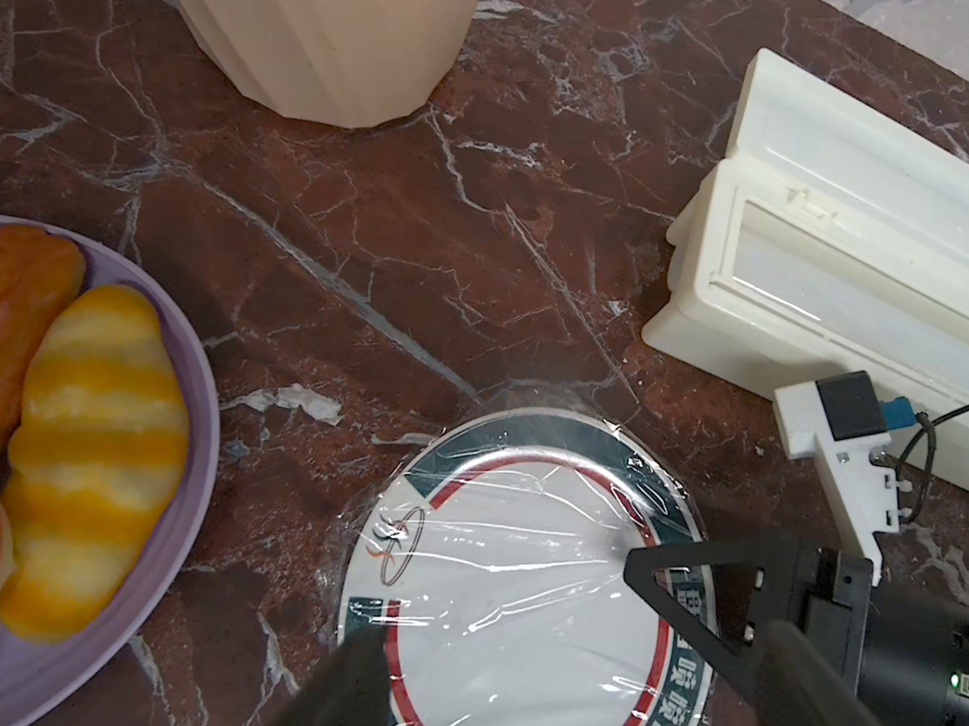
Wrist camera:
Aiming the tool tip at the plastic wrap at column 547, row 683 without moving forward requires 1.1 centimeters left and 18.5 centimeters down.
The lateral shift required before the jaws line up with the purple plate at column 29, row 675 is 20.2 centimeters left.
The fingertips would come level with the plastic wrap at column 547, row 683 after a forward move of 11.9 centimeters.
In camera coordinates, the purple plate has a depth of 21.9 centimeters.
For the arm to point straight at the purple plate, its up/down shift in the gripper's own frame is 12.0 centimeters down.
